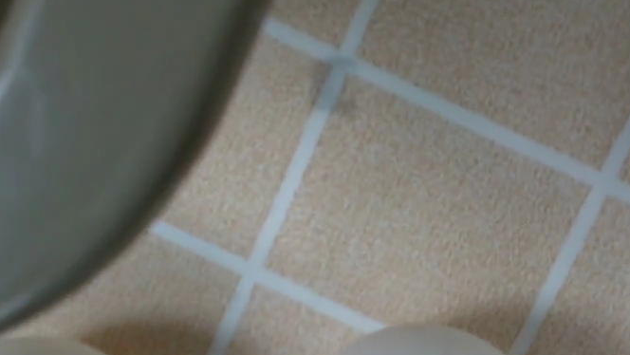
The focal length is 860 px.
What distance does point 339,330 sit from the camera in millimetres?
150

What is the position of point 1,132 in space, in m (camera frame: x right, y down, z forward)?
(-0.020, -0.003, 0.058)

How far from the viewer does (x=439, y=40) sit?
0.469 feet

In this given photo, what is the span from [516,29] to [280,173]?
4.6 cm

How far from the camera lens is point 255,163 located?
15.0 cm

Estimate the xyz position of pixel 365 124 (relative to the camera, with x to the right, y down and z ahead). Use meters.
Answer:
(0.009, -0.009, 0.146)

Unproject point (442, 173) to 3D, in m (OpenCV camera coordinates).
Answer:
(0.021, -0.001, 0.144)

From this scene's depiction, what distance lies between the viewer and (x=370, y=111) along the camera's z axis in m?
0.146

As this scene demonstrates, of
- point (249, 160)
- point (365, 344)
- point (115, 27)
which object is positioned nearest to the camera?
point (115, 27)

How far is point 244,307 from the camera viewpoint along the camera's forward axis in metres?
0.153

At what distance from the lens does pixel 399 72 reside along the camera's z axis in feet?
0.474

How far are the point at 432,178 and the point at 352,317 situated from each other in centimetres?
2.8

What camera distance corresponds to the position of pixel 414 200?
0.478ft

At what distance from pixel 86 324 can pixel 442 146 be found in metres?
0.071

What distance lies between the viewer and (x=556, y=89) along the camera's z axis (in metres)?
0.140

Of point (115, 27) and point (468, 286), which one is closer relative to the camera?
point (115, 27)

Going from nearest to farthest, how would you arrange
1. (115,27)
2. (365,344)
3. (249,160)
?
(115,27), (365,344), (249,160)

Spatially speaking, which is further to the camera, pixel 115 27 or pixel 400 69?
pixel 400 69

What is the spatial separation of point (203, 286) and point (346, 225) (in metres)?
0.028

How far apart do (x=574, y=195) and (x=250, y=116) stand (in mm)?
56

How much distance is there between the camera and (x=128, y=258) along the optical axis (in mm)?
156

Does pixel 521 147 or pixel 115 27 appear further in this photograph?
pixel 521 147
